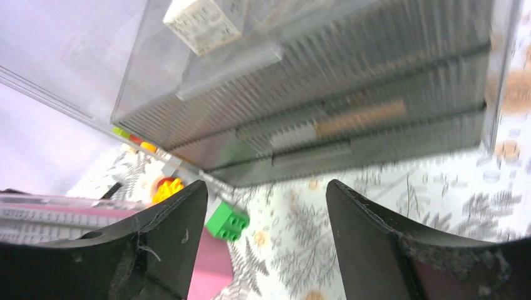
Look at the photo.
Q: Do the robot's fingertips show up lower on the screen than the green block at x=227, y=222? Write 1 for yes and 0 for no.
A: 0
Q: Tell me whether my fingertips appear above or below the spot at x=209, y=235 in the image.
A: above
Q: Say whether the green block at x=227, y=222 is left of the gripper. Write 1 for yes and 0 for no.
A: 1
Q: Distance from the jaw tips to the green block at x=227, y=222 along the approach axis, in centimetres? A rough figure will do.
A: 4
